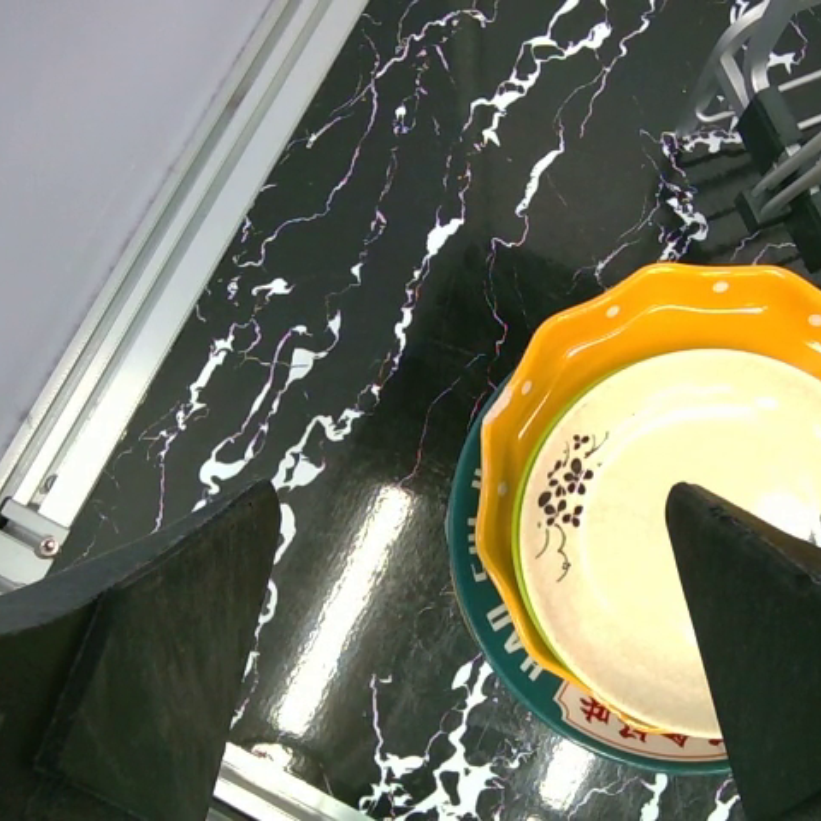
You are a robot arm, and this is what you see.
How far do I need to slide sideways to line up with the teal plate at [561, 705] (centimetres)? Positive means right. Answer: 3.3
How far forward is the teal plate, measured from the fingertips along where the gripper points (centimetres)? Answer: 0.7
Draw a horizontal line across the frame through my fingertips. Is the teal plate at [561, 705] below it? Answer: yes
